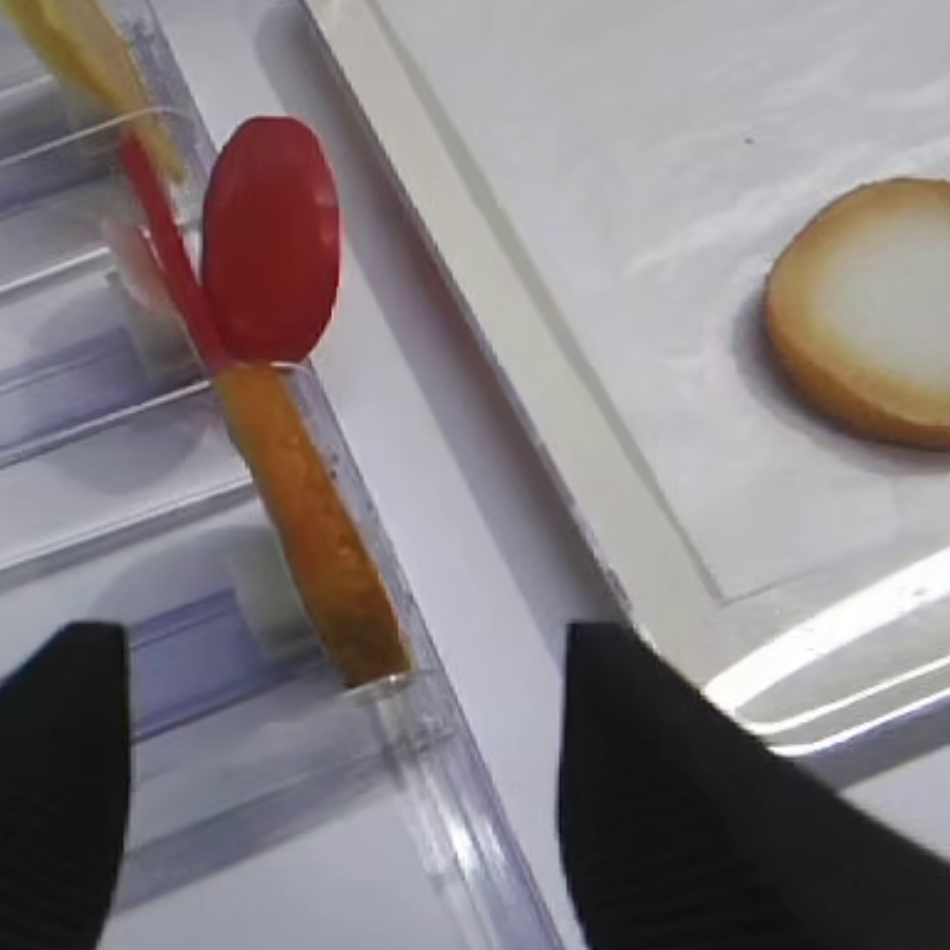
<question>whats the distance gripper tips -> the brown bun
Reply in plain English.</question>
<answer>The fingertips are 12.7 inches from the brown bun.</answer>
